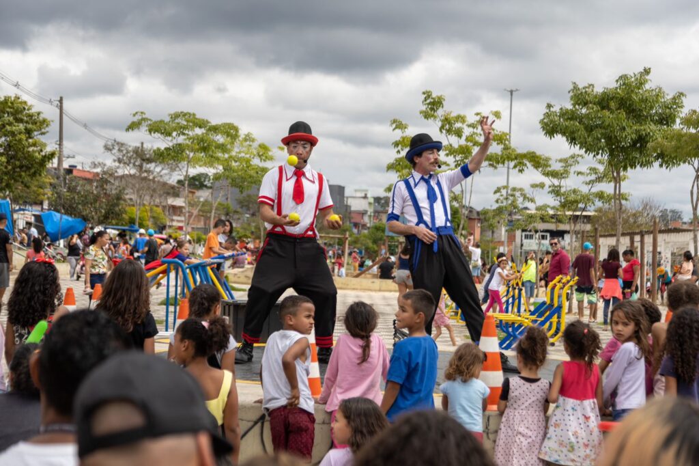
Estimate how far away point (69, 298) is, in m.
6.25
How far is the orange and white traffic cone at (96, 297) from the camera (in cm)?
819.5
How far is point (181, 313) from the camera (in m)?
5.64
